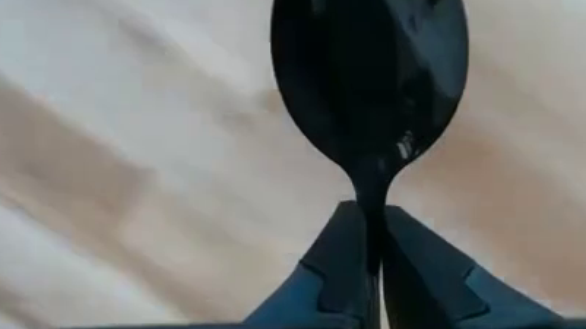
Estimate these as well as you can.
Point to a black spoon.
x=370, y=25
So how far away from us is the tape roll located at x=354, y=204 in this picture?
tape roll not visible
